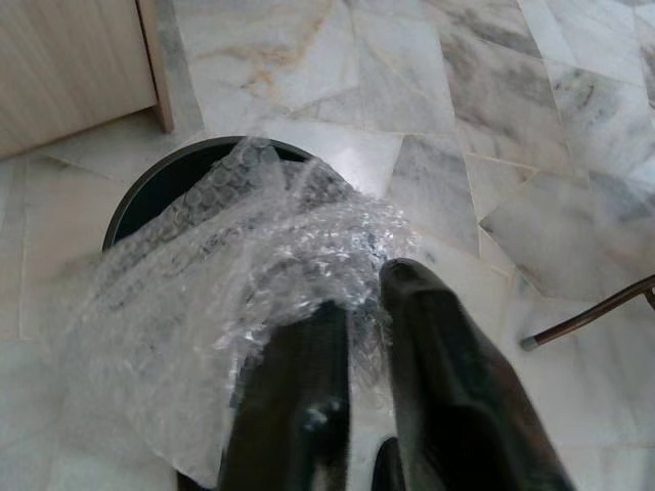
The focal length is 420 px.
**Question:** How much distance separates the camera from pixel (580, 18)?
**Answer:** ~1158 mm

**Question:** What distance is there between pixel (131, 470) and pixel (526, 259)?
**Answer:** ~807 mm

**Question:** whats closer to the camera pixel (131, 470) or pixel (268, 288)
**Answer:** pixel (268, 288)

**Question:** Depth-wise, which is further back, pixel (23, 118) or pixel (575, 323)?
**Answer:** pixel (575, 323)

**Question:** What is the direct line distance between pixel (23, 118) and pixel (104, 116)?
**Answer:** ~108 mm

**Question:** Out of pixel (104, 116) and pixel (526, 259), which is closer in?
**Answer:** pixel (104, 116)

